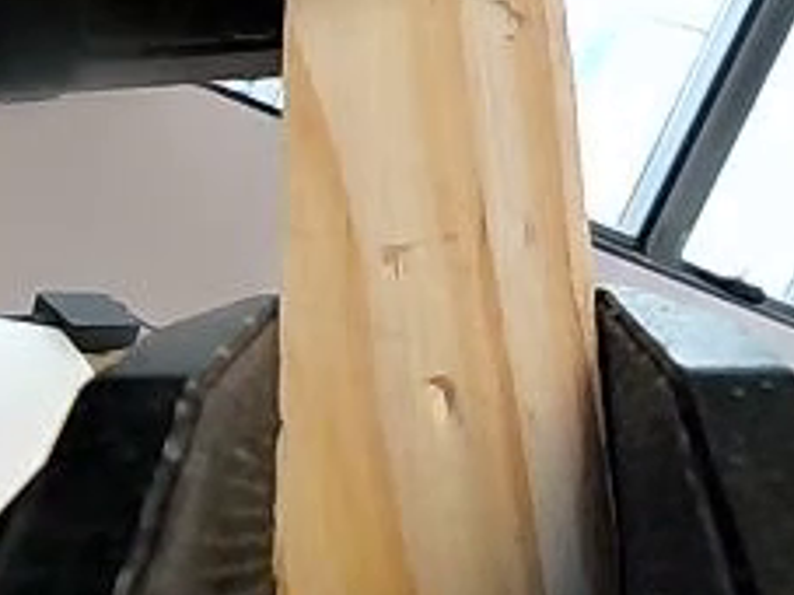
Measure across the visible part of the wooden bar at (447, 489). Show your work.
Real size ≈ 2.8 cm
Edge pixels: (279, 505), (600, 476)
Size in the image = √((600 − 279)² + (505 − 476)²) = 322 px
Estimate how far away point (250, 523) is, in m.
0.084
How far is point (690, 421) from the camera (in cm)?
7.1
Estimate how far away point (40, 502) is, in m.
0.065
